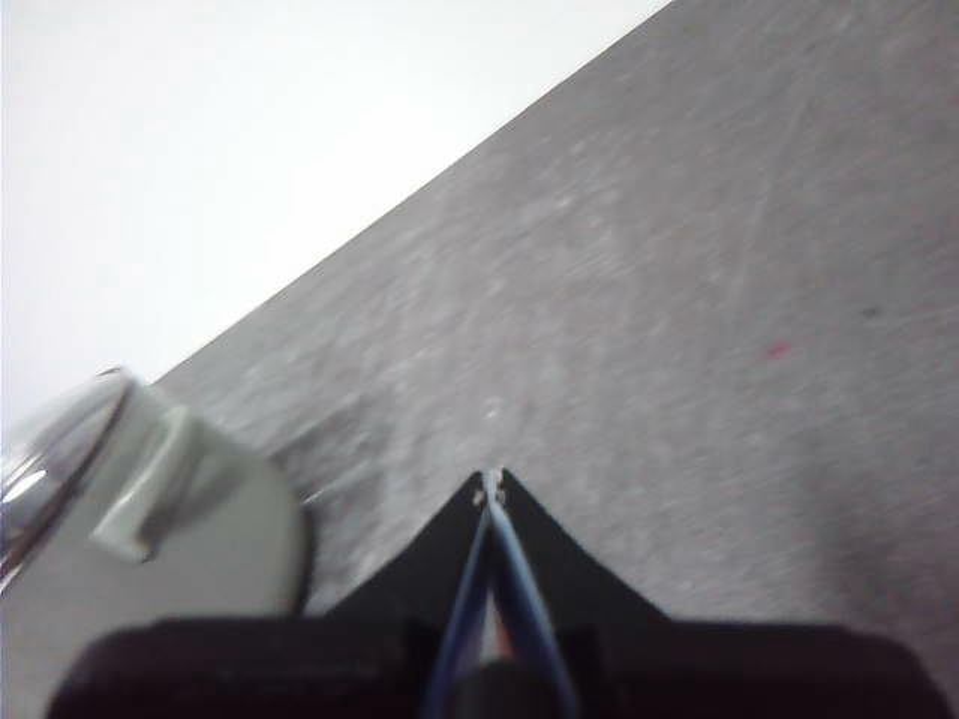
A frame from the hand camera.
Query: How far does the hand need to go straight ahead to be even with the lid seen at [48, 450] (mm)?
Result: about 266 millimeters
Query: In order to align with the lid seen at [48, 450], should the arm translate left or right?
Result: left
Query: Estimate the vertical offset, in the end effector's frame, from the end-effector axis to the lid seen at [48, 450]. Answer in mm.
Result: down: 138 millimeters
